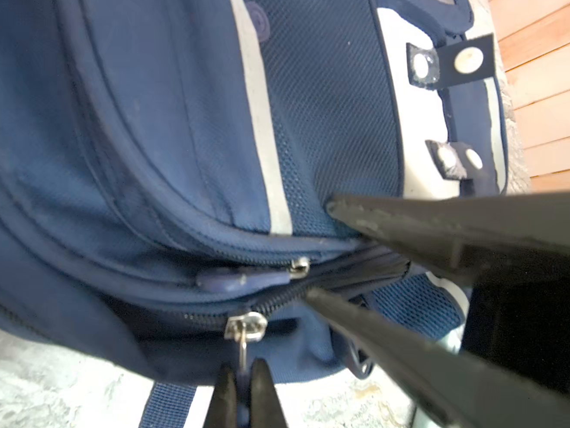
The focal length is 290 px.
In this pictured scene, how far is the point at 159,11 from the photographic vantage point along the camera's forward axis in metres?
0.069

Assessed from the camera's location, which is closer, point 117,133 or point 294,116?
point 117,133

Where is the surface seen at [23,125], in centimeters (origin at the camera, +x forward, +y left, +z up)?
(5.9, 6.1, 1.9)

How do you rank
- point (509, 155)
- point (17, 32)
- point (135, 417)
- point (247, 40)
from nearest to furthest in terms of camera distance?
point (17, 32) → point (247, 40) → point (135, 417) → point (509, 155)

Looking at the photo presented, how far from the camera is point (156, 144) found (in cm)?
6.4

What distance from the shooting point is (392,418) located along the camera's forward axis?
0.873 ft

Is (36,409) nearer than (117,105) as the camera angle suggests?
No

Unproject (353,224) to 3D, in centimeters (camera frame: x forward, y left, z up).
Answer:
(10.9, -2.3, -0.3)

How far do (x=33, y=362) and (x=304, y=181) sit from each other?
0.482 feet

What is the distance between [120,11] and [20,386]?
0.155 meters

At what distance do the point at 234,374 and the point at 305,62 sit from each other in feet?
0.353

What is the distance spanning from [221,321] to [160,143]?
2.10 inches

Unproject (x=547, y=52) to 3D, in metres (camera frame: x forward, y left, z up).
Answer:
(0.565, -0.440, 0.260)

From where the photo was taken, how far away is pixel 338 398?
0.232 m

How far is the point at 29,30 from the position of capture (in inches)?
2.24

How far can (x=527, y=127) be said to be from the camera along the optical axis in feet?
1.973

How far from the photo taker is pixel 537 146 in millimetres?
595

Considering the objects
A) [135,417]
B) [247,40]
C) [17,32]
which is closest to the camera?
[17,32]

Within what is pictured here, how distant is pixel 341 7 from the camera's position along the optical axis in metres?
0.140

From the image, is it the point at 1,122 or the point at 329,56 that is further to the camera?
the point at 329,56

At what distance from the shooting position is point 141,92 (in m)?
0.063

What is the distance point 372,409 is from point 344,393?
3.5 centimetres

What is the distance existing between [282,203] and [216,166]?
1.01 inches
